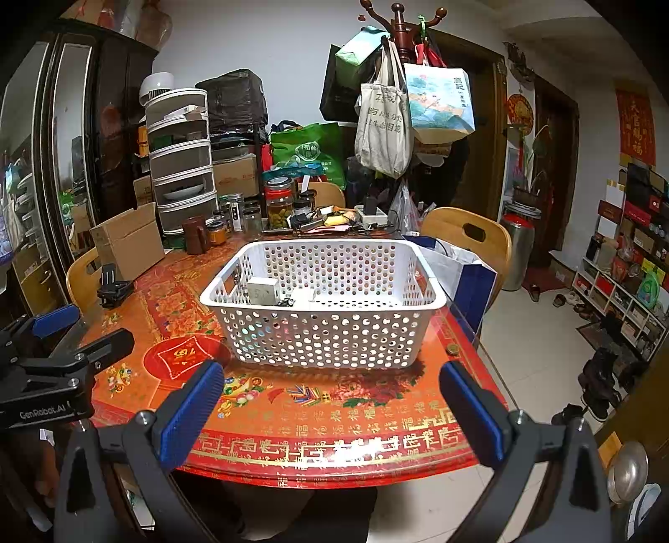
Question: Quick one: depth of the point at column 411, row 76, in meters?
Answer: Depth: 0.706 m.

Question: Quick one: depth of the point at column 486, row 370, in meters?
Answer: Depth: 0.336 m.

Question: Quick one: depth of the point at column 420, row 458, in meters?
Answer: Depth: 0.238 m.

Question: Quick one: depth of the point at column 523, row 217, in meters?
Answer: Depth: 1.674 m.

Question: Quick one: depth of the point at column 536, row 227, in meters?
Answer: Depth: 1.781 m.

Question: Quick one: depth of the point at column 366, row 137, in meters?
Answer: Depth: 0.931 m.

